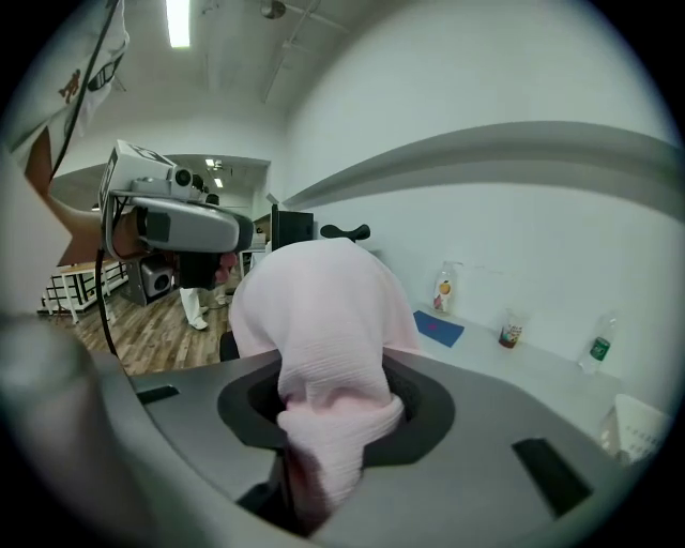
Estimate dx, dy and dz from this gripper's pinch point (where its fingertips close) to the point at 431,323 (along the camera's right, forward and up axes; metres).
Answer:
(0.370, 0.463, -0.157)

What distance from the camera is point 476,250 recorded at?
0.534 metres

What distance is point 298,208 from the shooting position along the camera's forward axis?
2.114 meters

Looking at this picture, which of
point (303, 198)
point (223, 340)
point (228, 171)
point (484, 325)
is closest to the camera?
point (484, 325)

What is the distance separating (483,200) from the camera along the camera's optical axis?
1.584 feet

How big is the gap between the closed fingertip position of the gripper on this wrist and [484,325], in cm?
74.7

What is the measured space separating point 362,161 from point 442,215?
531 millimetres

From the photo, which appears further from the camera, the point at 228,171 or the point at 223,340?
the point at 228,171

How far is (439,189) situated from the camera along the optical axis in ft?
2.070

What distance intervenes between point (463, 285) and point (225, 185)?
6270 mm

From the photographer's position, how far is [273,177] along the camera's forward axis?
7.115 ft

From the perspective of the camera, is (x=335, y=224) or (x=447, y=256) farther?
(x=335, y=224)

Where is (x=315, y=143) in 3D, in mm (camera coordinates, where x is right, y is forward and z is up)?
(-224, 1260, 1165)

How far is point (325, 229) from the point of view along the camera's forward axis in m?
1.061

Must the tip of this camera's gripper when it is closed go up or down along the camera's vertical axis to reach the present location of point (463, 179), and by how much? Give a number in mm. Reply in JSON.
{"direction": "up", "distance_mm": 437}

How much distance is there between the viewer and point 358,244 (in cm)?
115.6

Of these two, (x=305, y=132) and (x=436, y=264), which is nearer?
(x=436, y=264)

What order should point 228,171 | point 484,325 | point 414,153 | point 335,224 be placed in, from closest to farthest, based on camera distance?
point 484,325 < point 414,153 < point 335,224 < point 228,171

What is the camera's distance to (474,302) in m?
0.551

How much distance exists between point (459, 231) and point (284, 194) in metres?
2.225

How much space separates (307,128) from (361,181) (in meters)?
1.050

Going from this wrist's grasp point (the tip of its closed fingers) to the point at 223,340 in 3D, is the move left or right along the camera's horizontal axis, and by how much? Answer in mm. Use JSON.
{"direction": "left", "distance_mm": 689}

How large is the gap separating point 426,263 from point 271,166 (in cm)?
253.4

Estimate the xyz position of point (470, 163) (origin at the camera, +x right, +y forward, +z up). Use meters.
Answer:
(0.542, 0.487, 0.444)

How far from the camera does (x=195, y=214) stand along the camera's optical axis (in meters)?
0.082

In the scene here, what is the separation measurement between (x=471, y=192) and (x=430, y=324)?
1.854ft

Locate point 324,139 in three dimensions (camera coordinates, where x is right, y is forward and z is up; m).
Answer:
(-0.121, 1.122, 1.082)
